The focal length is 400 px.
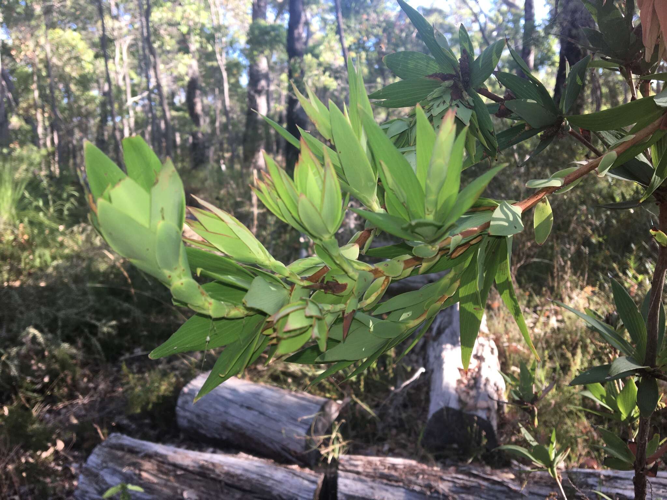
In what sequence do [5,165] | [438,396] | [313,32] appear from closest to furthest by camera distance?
1. [438,396]
2. [5,165]
3. [313,32]

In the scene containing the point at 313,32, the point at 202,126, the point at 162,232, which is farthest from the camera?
the point at 313,32

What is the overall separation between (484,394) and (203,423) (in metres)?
1.82

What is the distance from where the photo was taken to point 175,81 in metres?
18.5

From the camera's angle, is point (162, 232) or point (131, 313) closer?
point (162, 232)

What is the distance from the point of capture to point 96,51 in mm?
16312

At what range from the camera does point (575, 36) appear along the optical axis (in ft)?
5.81

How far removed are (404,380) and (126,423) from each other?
206cm

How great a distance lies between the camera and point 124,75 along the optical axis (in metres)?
16.3

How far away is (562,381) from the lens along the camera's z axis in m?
2.60

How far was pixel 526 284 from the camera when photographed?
3760mm

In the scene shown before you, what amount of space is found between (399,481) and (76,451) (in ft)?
7.47

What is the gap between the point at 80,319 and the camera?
11.4ft

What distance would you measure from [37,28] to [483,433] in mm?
16604

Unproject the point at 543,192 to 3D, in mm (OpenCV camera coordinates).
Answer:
(176, -48, 339)

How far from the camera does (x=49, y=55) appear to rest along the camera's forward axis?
1140cm

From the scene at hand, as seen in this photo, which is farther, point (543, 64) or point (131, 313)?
point (543, 64)

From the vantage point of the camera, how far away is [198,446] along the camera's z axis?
9.09ft

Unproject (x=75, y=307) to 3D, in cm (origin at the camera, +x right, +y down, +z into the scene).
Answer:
(-236, 53, 370)

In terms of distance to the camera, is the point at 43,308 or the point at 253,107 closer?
the point at 43,308

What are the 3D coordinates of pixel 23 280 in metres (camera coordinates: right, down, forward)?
(-3.06, 0.30, 3.99)

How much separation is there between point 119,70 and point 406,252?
59.9ft

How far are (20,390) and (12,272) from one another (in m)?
1.62
